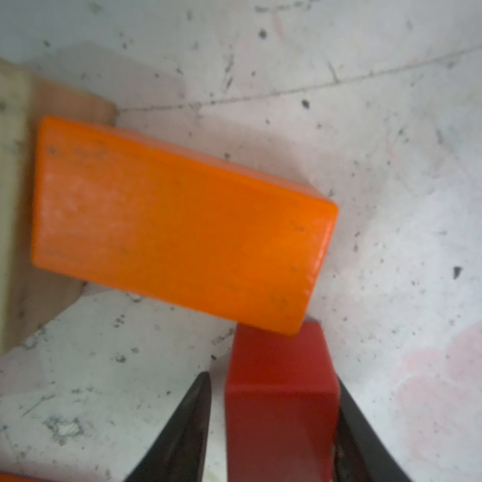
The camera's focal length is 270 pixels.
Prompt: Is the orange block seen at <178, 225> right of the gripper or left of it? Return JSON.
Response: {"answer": "left"}

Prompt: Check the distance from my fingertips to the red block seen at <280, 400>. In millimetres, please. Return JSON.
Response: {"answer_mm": 33}

